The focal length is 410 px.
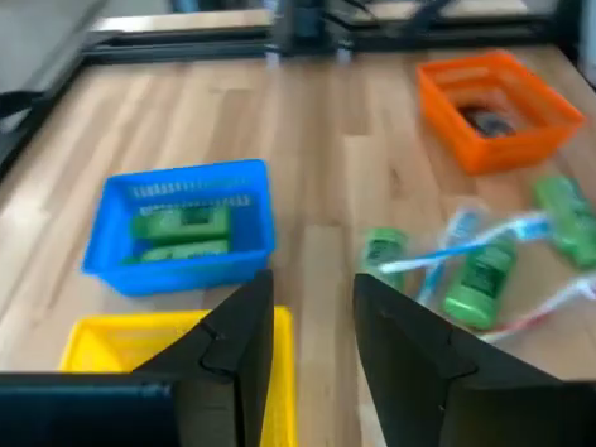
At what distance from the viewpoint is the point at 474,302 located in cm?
32.1

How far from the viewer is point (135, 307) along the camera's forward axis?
358 mm

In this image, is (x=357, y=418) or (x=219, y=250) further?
(x=219, y=250)

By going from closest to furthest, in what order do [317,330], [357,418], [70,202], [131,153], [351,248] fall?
[357,418], [317,330], [351,248], [70,202], [131,153]

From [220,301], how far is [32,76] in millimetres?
2791

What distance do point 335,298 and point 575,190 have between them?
25.2cm

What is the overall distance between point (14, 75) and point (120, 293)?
2.828m

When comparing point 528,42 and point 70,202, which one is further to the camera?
point 528,42

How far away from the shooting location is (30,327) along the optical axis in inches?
13.68

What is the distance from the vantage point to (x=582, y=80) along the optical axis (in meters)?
0.572

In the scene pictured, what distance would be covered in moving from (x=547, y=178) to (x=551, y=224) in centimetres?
6.6

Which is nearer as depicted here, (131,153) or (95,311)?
(95,311)

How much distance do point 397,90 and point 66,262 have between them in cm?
46.6

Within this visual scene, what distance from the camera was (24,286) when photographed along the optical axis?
14.82 inches

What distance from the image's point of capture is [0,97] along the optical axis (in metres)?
0.523

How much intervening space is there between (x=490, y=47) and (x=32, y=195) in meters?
0.673

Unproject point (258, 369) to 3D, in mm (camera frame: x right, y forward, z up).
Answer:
(-8, 78, -28)

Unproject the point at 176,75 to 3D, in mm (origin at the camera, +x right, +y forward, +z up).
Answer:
(-193, 637, 234)

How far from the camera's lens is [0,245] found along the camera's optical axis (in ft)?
1.350

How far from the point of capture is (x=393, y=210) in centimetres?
42.4

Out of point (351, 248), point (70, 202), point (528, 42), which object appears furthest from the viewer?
point (528, 42)

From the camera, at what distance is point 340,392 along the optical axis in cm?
30.5

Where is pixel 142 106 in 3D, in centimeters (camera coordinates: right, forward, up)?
(-22.5, 57.9, 16.8)
